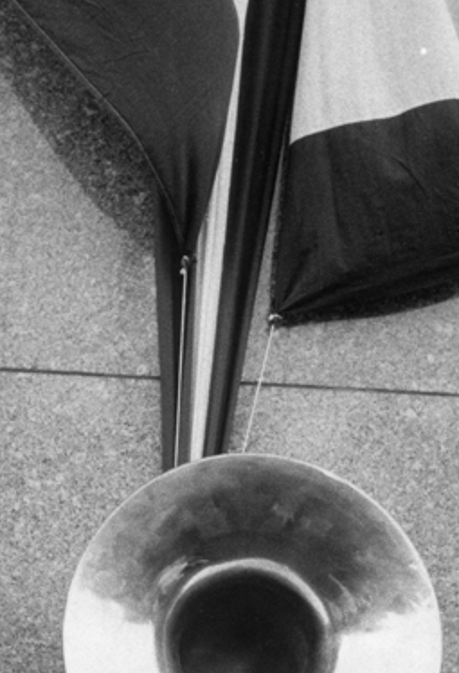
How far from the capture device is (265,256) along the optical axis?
159 inches

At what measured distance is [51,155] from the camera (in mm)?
4171

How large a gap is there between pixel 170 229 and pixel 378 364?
72 cm

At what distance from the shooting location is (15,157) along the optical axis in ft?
13.7

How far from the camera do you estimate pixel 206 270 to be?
3826 millimetres

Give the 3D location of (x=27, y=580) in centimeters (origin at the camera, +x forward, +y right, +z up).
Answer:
(369, -55, -67)

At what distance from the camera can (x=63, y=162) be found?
13.7 feet

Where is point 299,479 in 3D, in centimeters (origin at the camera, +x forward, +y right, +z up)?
(264, 14, -28)

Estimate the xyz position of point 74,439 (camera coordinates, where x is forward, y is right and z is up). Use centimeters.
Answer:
(386, -44, -29)

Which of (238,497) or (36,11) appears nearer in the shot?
(238,497)

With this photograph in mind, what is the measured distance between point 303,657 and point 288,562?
19cm

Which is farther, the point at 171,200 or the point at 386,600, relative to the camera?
the point at 171,200

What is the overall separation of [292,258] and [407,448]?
0.64 meters

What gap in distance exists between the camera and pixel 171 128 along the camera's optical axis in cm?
386

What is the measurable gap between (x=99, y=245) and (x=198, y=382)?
611mm

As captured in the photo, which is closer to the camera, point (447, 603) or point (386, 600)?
point (386, 600)

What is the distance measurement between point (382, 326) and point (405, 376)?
6.6 inches

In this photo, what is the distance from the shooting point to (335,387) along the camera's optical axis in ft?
13.0

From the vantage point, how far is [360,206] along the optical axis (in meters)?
3.91

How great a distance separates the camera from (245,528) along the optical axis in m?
2.63

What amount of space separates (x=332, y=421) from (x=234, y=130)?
0.88m
